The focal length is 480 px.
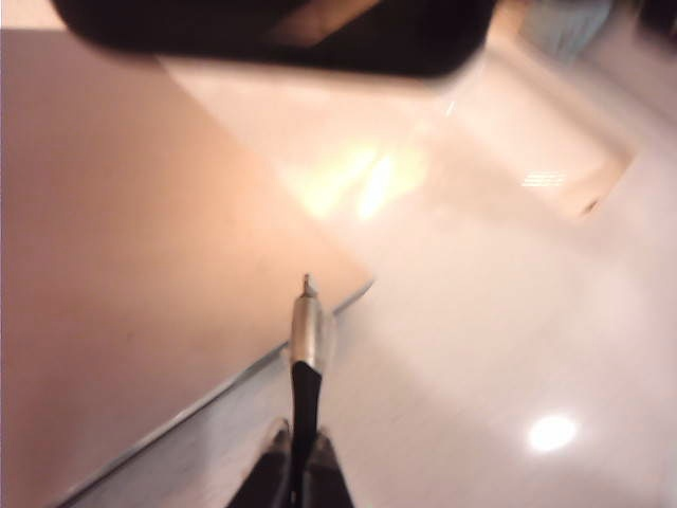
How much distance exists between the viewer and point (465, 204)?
0.407 metres

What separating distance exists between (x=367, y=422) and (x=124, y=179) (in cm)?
15.7

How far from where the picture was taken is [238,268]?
0.215m

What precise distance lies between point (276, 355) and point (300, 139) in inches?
7.90

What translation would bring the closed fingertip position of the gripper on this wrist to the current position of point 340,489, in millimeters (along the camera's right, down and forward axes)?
(8, 0, -16)

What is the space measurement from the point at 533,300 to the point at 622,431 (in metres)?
0.100

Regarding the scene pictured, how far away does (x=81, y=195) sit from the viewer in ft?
0.666

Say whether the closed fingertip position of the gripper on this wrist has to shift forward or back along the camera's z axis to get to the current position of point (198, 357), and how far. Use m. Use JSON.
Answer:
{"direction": "forward", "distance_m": 0.084}

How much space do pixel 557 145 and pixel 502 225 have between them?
0.307m

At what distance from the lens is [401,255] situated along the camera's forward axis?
31.7cm

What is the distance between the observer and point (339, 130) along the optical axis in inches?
15.42

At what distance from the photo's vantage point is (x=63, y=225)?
0.620 ft

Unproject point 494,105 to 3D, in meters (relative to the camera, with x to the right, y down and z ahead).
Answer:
(0.194, -0.198, 0.637)

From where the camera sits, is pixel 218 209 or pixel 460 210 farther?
pixel 460 210

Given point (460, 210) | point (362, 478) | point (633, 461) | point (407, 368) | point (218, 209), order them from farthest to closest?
point (460, 210) > point (633, 461) > point (407, 368) > point (218, 209) > point (362, 478)

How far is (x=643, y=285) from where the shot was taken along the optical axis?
1.529 ft

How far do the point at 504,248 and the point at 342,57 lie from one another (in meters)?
0.328

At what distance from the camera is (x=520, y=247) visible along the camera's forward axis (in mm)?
403

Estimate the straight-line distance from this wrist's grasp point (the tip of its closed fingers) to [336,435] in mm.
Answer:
122

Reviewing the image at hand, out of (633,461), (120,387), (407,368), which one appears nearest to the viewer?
(120,387)

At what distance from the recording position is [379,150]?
15.75 inches

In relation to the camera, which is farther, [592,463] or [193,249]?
[592,463]

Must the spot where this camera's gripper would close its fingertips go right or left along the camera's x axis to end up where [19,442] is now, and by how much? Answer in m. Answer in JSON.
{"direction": "left", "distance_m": 0.084}

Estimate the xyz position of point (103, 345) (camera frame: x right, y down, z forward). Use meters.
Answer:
(-0.084, 0.031, 0.166)

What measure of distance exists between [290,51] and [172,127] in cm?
19.9

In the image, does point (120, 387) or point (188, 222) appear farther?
point (188, 222)

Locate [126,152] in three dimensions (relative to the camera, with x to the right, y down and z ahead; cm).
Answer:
(-10.6, -4.9, 23.1)
